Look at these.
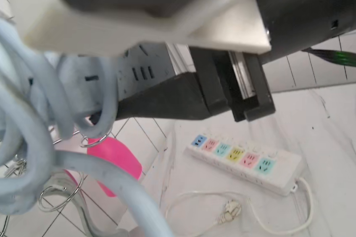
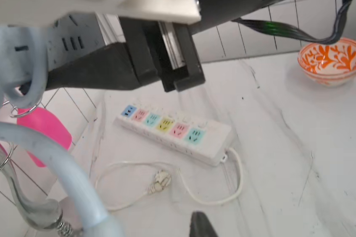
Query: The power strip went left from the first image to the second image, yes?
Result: Yes
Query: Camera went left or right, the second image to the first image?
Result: Left
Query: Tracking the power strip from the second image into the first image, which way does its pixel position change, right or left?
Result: Right
